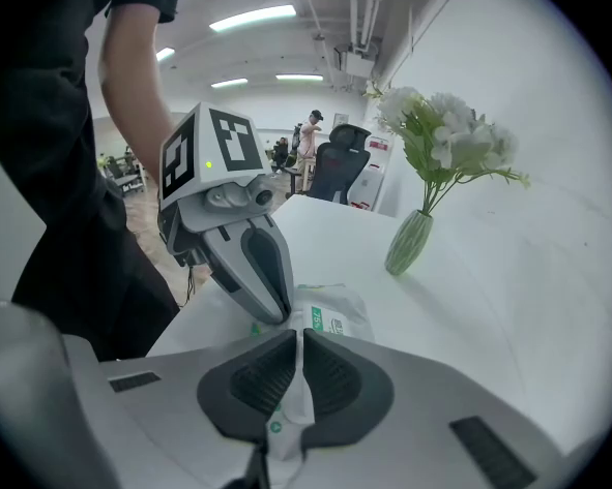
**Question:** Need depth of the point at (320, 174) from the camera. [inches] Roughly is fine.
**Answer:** I'd estimate 50in.

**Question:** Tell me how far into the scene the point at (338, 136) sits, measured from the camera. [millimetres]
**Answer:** It's roughly 1054mm from the lens.

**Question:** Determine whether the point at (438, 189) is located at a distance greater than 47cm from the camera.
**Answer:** no

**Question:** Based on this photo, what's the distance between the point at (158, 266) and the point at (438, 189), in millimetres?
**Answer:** Roughly 1964mm.

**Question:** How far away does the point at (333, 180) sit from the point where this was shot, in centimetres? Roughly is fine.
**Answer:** It's roughly 131cm from the lens.

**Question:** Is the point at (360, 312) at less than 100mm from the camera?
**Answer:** no

